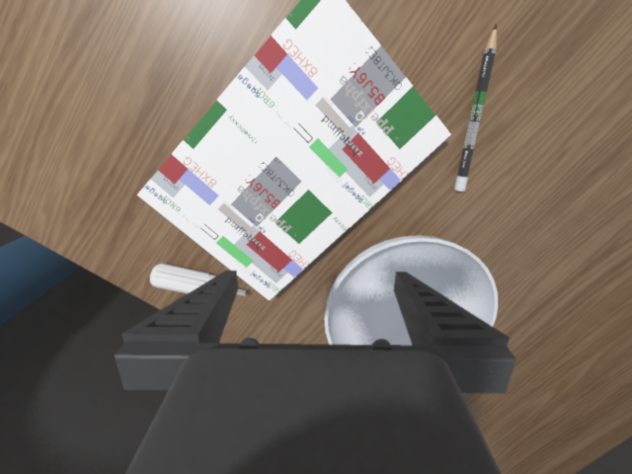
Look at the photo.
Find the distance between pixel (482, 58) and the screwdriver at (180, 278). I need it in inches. About 14.0 inches.
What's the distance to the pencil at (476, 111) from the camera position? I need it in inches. About 11.8 inches.
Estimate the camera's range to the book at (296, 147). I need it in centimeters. About 29.1 centimeters.
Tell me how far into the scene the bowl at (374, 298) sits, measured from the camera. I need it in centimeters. About 37.8 centimeters.
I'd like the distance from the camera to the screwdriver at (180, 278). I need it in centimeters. About 33.9 centimeters.
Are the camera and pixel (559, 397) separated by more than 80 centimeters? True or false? False.
